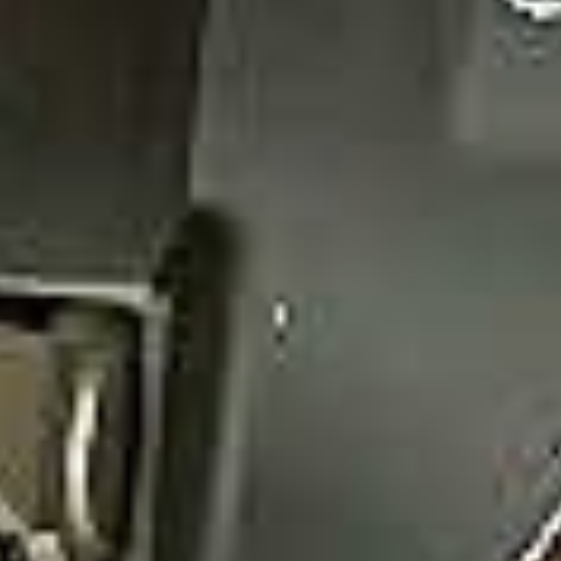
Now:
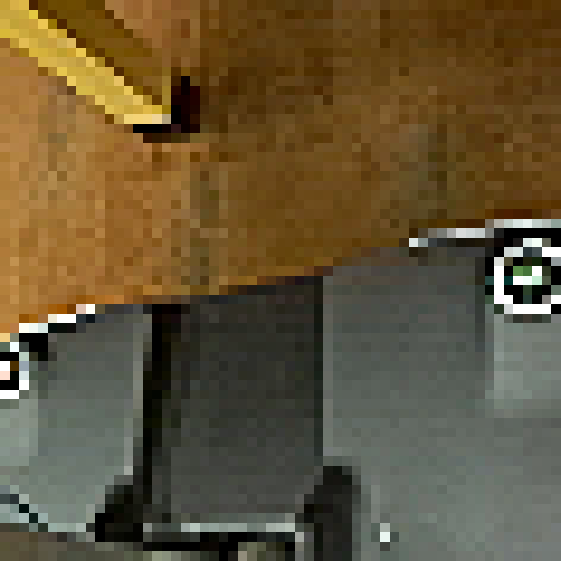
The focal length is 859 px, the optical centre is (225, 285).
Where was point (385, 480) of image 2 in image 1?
[284, 239]
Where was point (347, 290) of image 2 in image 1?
out of view
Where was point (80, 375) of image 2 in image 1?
out of view
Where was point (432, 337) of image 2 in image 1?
[381, 37]
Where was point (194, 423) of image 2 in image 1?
out of view
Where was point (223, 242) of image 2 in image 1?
out of view
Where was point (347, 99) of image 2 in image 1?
out of view
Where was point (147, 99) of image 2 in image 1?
out of view
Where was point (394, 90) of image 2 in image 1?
out of view
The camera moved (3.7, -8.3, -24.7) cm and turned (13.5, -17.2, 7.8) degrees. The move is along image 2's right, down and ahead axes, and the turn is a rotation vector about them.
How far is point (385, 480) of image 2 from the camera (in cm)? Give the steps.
Match in image 1: (284, 239)
Lens distortion: small
Without the rotation = (284, 239) rotated by (-13.5, 17.2, -7.8) degrees = (567, 421)
Parallax in x = 567 - 385 = 182 px
Pixels from centre = 567 - 225 = 342 px
Depth = (focal length × move right - pixels from centre × move ahead) / parallax = (859 × 3.7 - 342 × (-24.7)) / 182 = (3178.3 - (-8447.4)) / 182 = 11625.7 / 182 = 63.9 cm
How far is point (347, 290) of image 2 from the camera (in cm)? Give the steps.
Match in image 1: out of view, so can't triangulate
Depth ≈ 71.4 cm
